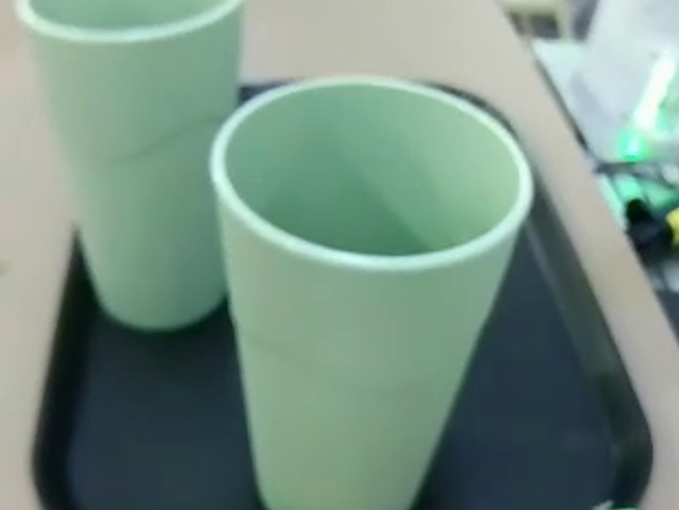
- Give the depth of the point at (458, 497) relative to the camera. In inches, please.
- Around 12 in.
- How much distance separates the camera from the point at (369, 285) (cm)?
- Around 19 cm.
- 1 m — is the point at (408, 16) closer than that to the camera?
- Yes.
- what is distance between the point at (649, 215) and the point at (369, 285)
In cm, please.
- Around 52 cm.
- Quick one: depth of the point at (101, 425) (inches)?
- Around 13 in.
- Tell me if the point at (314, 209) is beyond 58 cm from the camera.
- No.
